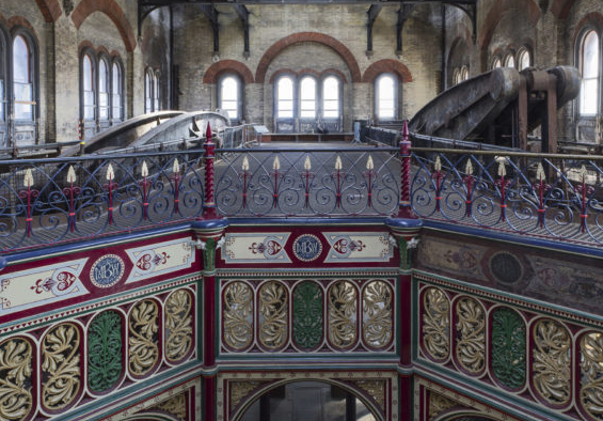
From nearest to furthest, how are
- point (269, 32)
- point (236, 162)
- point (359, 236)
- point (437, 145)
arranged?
point (359, 236), point (437, 145), point (236, 162), point (269, 32)

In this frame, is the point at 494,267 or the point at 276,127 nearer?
the point at 494,267

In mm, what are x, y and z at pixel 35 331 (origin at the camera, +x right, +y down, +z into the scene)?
(-2402, 1095, 5073)

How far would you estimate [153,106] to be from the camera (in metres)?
20.6

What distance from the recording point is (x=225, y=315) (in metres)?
6.60

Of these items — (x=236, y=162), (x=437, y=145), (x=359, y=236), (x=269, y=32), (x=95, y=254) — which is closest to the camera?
(x=95, y=254)

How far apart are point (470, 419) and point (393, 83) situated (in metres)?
15.7

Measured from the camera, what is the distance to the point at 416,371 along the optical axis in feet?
21.4

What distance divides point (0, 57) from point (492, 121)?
972 centimetres

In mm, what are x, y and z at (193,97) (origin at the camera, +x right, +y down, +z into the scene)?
(-4415, -4614, 22895)

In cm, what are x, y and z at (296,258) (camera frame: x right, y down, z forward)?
(-6, 56, 657)

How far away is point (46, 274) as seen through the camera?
505 centimetres

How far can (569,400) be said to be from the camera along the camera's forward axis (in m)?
5.21

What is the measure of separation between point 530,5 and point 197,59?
13.2m

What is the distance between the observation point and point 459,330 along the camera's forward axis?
616 cm

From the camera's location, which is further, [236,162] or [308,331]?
[236,162]

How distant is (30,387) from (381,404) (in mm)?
3891

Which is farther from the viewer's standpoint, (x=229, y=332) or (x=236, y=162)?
(x=236, y=162)

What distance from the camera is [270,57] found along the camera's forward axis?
22692 millimetres

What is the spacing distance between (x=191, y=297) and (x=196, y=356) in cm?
71

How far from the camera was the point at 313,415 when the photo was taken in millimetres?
10905

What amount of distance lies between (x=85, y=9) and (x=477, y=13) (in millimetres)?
12138

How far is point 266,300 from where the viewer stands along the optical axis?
6673 mm
